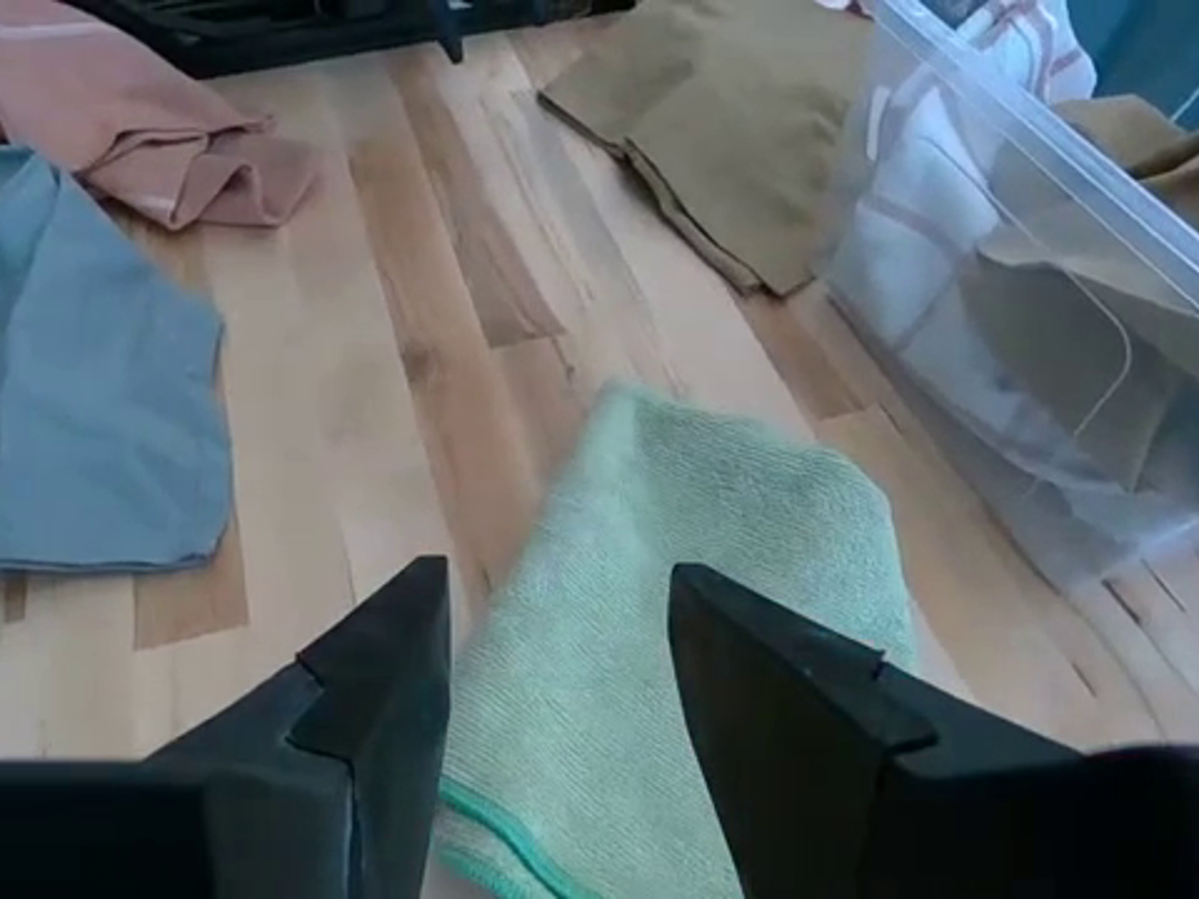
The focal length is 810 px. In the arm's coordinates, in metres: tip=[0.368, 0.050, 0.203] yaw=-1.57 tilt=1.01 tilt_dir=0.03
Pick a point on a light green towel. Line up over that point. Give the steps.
Light green towel: at (578, 812)
Going straight down, the gripper lands at: (548, 840)
Offset right in the picture ≈ 0.009 m
Offset up in the picture ≈ 0.009 m
Picture right, in the arm's axes = (cos(yaw), sin(yaw)) = (cos(-1.57), sin(-1.57)) = (0.001, -1.000)
Picture up, in the arm's axes = (-sin(yaw), cos(yaw)) = (1.000, 0.001)
Move = offset right · picture right + offset up · picture up = 0.009 · (0.001, -1.000) + 0.009 · (1.000, 0.001) = (0.009, -0.009) m
Goal = tip + move = (0.368, 0.050) + (0.009, -0.009) = (0.377, 0.041) m
Distance to move = √(0.009² + (-0.009)²) = 0.013 m
Lined up to begin with (within 0.02 m)? 0.013 < 0.02, so yes
